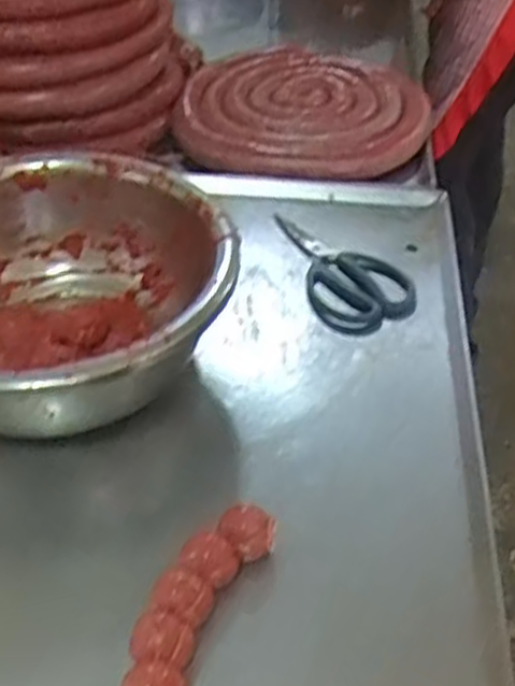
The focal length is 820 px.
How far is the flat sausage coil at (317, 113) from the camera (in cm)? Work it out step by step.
Edges: (175, 106), (431, 129)
True size ≈ 30.2 cm
Size in pixels = sqrt((431 - 175)^2 + (129 - 106)^2) = 257 px
Distance from the camera = focal length * true size / size in pixels = 820 * 30.2 / 257 = 96.4 cm
